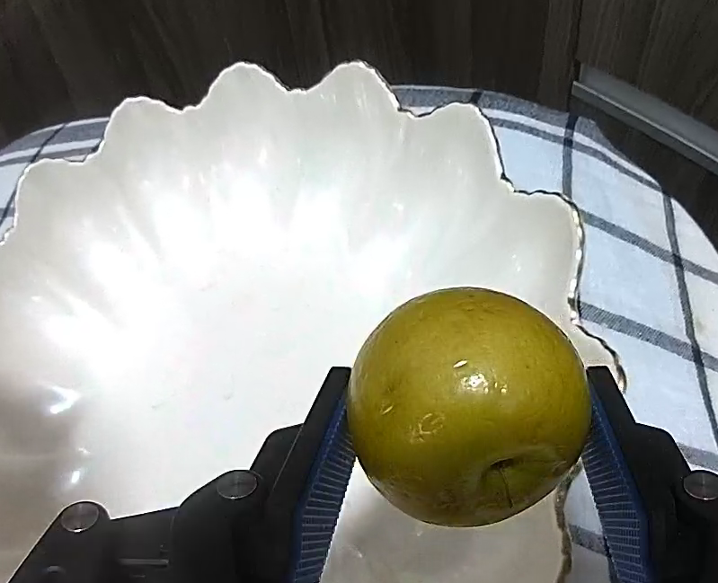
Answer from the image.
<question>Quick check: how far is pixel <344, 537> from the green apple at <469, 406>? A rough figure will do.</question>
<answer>Somewhere around 13 centimetres.</answer>
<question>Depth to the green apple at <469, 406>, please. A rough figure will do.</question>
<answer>It's roughly 8 centimetres from the lens.</answer>
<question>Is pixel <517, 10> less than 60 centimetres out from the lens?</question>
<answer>Yes.</answer>
